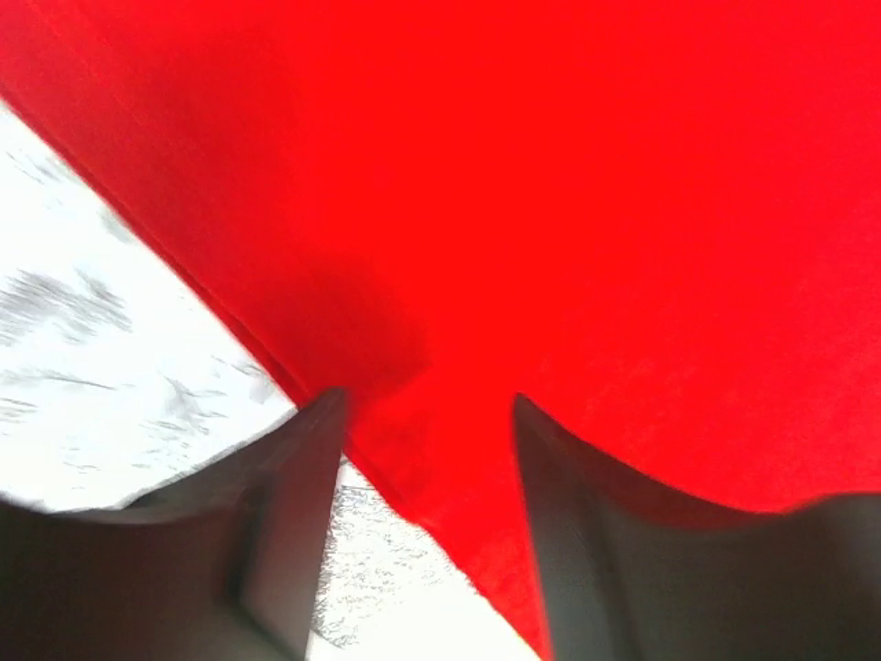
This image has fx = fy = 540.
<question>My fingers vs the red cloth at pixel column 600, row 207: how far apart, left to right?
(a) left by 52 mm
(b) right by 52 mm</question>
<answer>b</answer>
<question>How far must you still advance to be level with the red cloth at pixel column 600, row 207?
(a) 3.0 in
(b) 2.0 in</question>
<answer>b</answer>
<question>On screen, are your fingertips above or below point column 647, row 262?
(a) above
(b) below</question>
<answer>b</answer>
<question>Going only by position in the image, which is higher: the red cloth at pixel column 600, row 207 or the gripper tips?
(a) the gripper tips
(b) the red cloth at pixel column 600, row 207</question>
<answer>b</answer>
